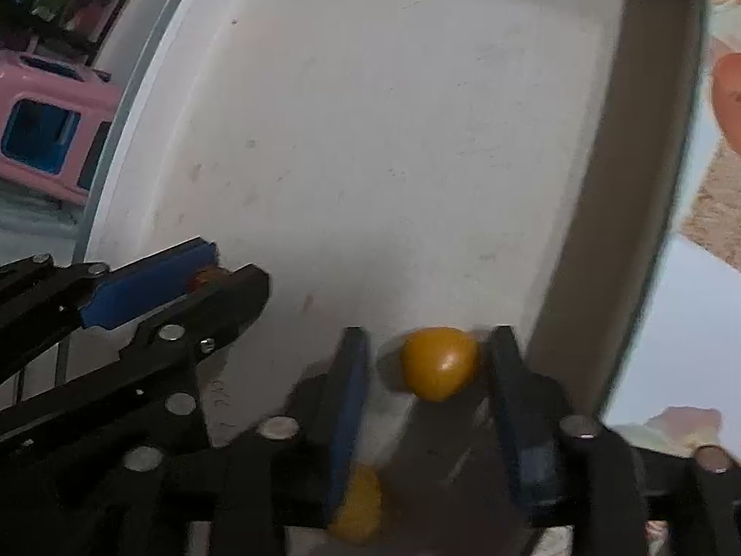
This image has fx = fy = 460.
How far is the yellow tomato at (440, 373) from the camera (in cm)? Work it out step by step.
Real span ≈ 1.9 cm
Edge pixels: (436, 327), (443, 400)
Apparent span = √((443 − 436)² + (400 − 327)²) = 73 px
Depth = focal length × real span ÷ apparent span = 460 × 1.9 ÷ 73 = 12.0 cm
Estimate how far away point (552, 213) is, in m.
0.130
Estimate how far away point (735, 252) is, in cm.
11.3
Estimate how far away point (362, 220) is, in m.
0.149
